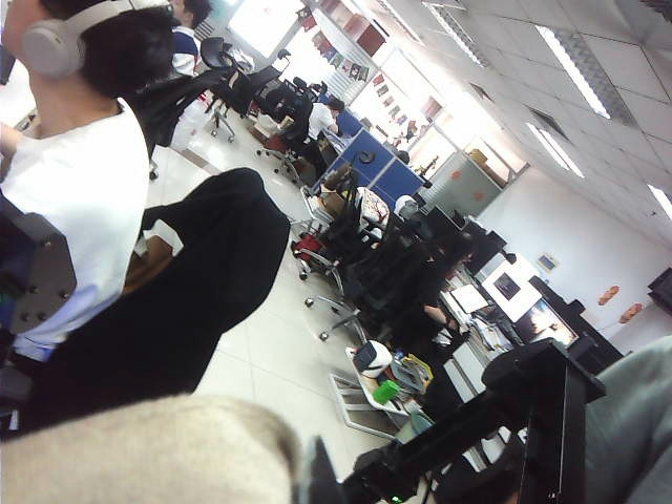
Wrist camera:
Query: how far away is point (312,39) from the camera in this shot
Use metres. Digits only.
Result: 6.629
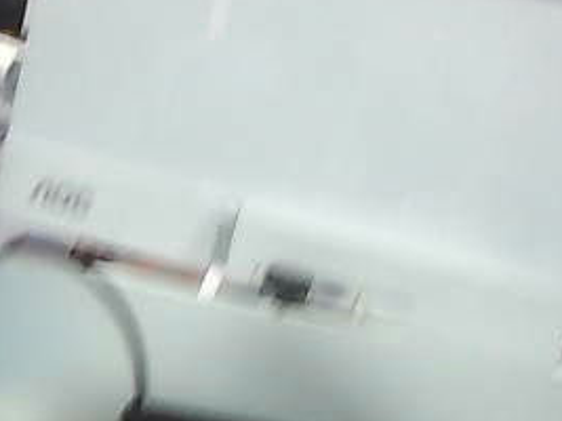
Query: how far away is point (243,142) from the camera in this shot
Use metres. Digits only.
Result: 0.856
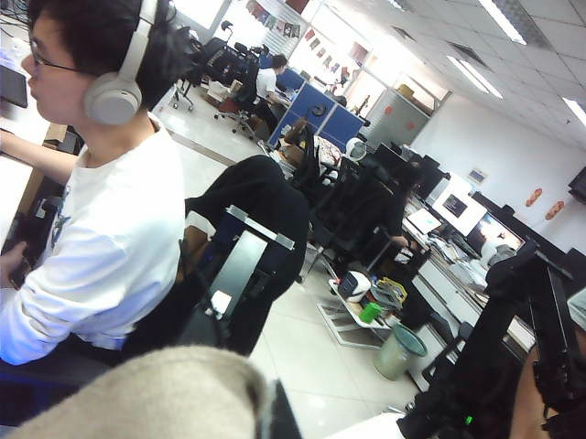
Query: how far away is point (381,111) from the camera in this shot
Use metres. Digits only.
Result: 7.019
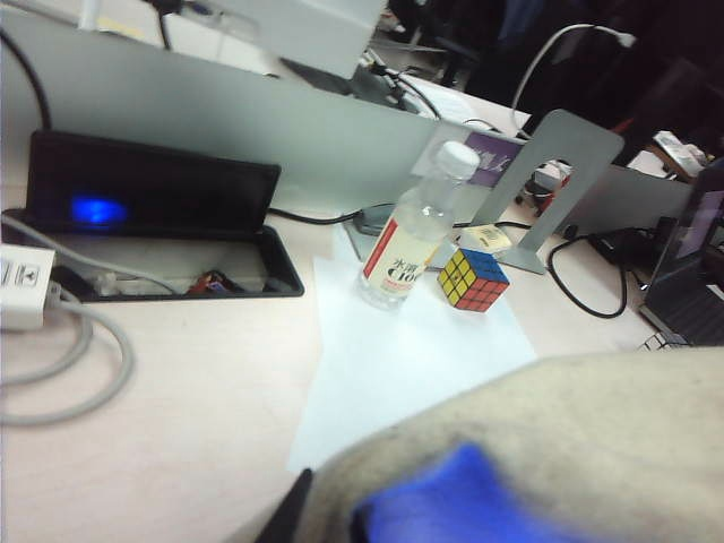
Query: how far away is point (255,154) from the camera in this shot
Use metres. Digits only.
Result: 0.577
